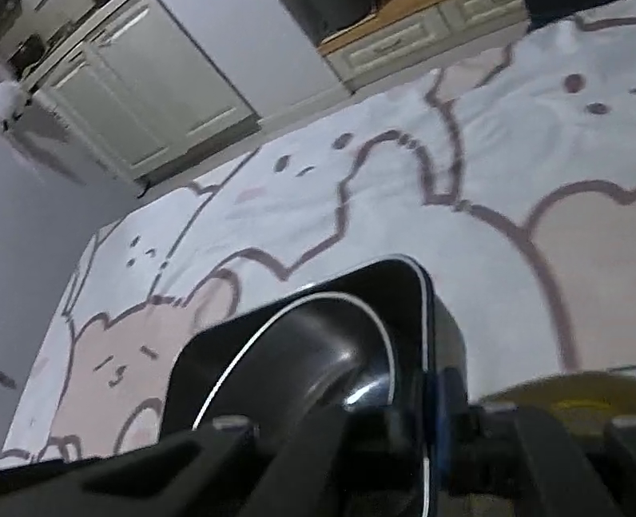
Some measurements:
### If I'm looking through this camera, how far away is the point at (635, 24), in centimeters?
Approximately 46.8cm.

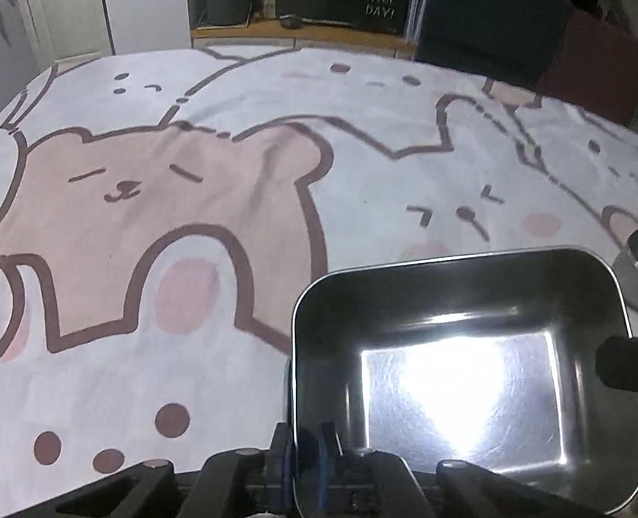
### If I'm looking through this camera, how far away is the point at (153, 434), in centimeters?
Approximately 21.2cm.

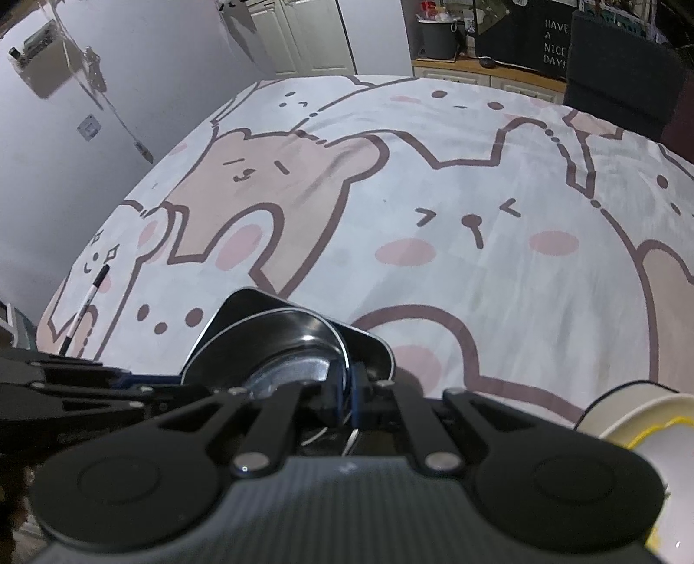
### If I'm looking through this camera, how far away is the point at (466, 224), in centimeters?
Approximately 27.6cm.

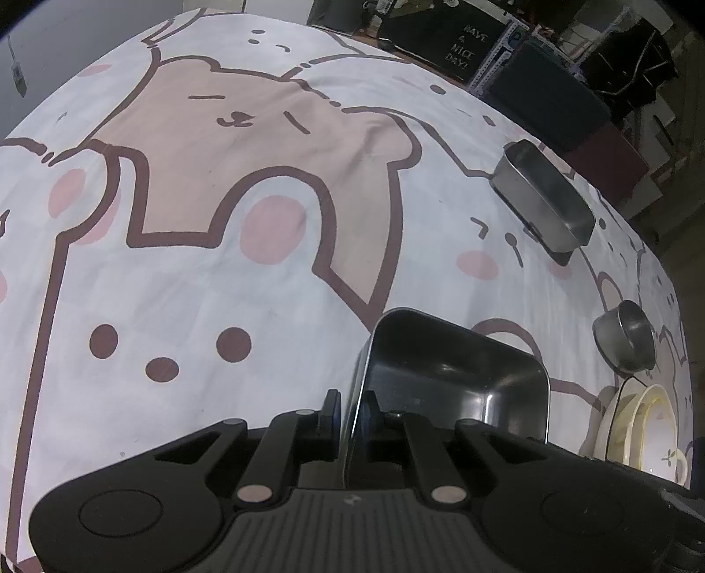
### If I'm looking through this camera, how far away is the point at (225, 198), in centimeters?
Approximately 21.6cm.

